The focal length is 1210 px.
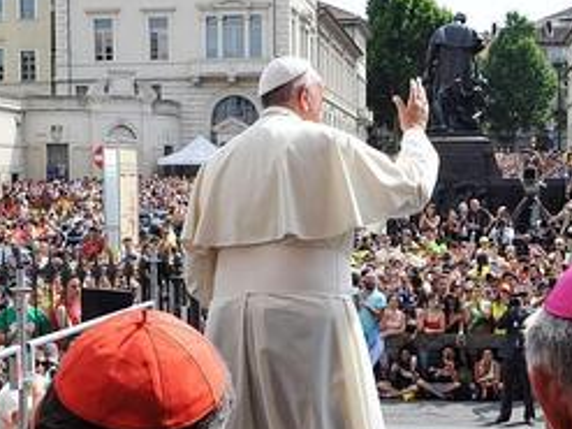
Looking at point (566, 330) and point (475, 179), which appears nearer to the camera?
point (566, 330)

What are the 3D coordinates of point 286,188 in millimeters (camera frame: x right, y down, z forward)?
(0, -89, 4274)

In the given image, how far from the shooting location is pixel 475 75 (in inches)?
975

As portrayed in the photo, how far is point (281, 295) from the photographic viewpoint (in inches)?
168

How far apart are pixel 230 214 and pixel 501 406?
26.2 feet

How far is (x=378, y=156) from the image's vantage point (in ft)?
14.1

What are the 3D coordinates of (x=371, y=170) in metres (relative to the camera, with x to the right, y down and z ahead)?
(0.30, -0.15, 4.28)

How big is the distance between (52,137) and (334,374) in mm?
62064

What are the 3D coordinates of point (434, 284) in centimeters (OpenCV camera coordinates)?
(181, 85, 1480)

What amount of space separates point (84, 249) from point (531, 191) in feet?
31.7

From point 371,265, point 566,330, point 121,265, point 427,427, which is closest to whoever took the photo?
point 566,330

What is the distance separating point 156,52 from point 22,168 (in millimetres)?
13289

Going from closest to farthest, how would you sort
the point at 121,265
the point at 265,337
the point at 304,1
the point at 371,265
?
the point at 265,337
the point at 121,265
the point at 371,265
the point at 304,1

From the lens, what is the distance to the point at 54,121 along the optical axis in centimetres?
6484

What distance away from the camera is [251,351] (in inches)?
166

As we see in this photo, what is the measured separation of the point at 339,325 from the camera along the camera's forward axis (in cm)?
427

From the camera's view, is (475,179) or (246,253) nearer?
(246,253)

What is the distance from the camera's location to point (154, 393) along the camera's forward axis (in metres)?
1.82

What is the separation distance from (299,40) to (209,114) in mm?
8332

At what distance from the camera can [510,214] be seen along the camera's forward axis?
2311 cm

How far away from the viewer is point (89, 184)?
44948 millimetres

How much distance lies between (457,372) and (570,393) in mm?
11930

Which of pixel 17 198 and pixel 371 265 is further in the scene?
pixel 17 198
